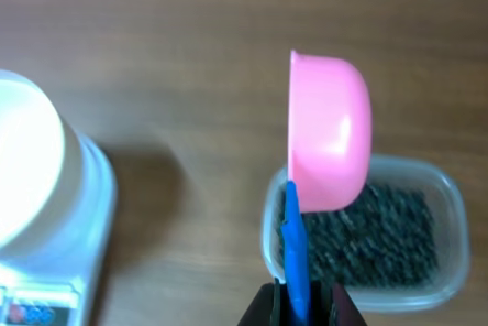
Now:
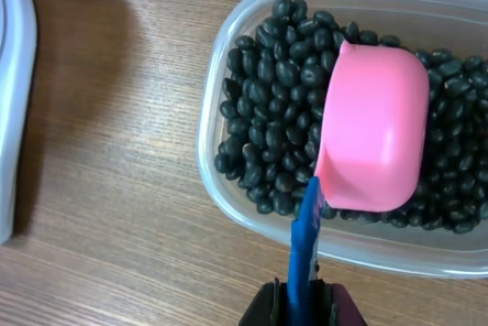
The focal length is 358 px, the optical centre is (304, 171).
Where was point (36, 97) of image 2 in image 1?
[108, 237]
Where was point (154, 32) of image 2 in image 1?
[201, 186]
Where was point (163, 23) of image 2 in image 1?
[207, 180]
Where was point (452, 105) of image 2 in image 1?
[398, 214]
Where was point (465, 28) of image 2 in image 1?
[397, 176]
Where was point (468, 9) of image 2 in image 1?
[397, 168]
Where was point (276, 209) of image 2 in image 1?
hidden
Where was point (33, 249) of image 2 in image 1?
out of view
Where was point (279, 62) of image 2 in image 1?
hidden
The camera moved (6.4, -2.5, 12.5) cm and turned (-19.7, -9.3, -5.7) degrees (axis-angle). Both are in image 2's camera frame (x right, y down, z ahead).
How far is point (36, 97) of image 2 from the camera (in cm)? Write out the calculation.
Same point in image 1: (108, 237)
Lens distortion: small
Without the rotation = (108, 237) rotated by (19.7, 9.3, 5.7) degrees = (178, 96)
Shift in x = 178 - 36 = 142 px
Pixels from centre = 178 - 304 = -126 px
Depth = (focal length × move right - pixels from centre × move ahead) / shift = (358 × 6.4 - (-126) × 12.5) / 142 = (2291.2 - (-1575)) / 142 = 3866.2 / 142 = 27.2 cm
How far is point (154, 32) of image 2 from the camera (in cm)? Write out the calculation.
Same point in image 1: (201, 186)
Lens distortion: small
Without the rotation = (201, 186) rotated by (19.7, 9.3, 5.7) degrees = (264, 53)
Shift in x = 264 - 154 = 110 px
Pixels from centre = 264 - 304 = -40 px
Depth = (focal length × move right - pixels from centre × move ahead) / shift = (358 × 6.4 - (-40) × 12.5) / 110 = (2291.2 - (-500)) / 110 = 2791.2 / 110 = 25.4 cm
